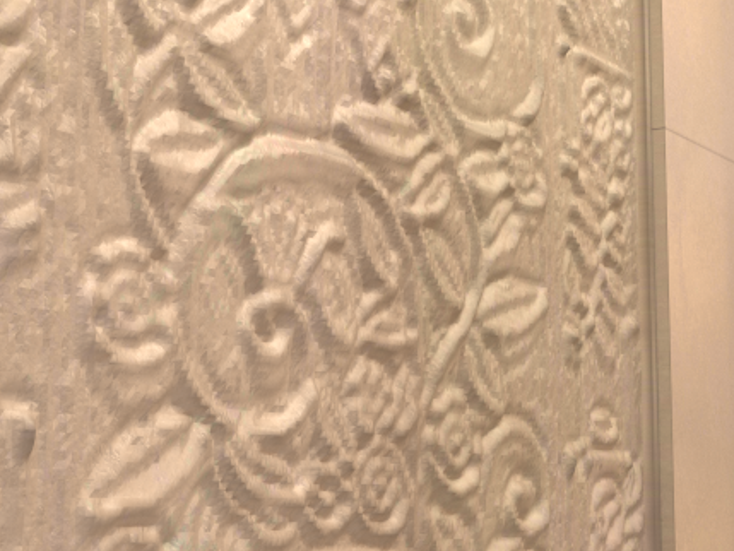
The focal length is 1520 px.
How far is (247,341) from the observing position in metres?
1.04

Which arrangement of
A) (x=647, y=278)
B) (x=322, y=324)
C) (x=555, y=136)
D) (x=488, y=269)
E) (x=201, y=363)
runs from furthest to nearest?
(x=647, y=278), (x=555, y=136), (x=488, y=269), (x=322, y=324), (x=201, y=363)

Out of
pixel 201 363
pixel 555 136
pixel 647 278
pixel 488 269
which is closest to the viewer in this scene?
pixel 201 363

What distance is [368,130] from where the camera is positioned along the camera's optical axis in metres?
1.19

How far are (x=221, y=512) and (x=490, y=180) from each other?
1.54 feet

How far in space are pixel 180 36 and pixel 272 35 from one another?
103mm

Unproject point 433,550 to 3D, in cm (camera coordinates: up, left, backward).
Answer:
(-22, -5, -123)

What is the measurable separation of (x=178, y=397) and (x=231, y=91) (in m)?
0.22

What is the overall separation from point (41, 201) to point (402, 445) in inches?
16.7

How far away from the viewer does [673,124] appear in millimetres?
1648

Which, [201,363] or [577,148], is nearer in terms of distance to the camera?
[201,363]

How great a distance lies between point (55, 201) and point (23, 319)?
8cm

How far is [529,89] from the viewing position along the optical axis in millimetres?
1433

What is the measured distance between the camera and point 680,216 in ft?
5.40

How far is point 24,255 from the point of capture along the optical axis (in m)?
0.87

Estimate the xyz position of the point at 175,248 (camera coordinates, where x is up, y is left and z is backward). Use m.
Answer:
(0.02, 0.13, -0.99)

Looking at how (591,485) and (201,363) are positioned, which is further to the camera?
(591,485)

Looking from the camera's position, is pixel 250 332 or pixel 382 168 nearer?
pixel 250 332

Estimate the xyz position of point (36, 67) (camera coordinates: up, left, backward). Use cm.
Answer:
(12, 20, -90)

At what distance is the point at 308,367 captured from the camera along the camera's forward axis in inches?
43.5

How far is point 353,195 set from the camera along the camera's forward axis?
46.0 inches

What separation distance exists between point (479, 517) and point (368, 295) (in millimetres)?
240

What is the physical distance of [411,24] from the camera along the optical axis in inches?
49.6
